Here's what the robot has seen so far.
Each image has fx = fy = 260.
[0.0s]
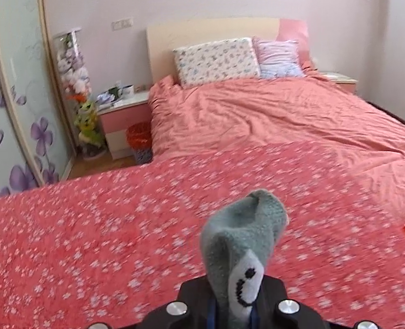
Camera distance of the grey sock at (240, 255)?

approx. 8.2 cm

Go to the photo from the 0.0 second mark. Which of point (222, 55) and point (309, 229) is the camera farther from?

point (222, 55)

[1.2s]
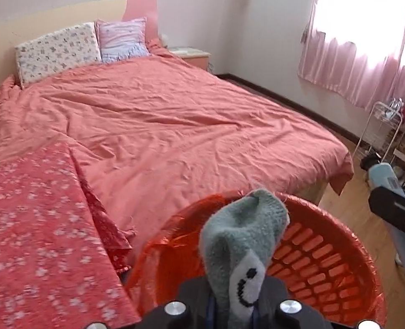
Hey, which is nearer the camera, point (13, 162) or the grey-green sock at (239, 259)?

the grey-green sock at (239, 259)

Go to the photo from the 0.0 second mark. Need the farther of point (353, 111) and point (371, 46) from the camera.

point (371, 46)

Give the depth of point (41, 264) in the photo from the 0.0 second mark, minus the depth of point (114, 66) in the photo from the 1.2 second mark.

-134.4 cm

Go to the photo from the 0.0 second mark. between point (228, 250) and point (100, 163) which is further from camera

point (100, 163)

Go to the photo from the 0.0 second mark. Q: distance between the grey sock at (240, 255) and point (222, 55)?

approx. 201.5 cm

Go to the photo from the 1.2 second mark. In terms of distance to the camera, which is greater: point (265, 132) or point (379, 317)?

point (265, 132)

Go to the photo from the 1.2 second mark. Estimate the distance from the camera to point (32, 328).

approx. 15.6 cm

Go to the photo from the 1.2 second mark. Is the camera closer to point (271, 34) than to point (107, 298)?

no

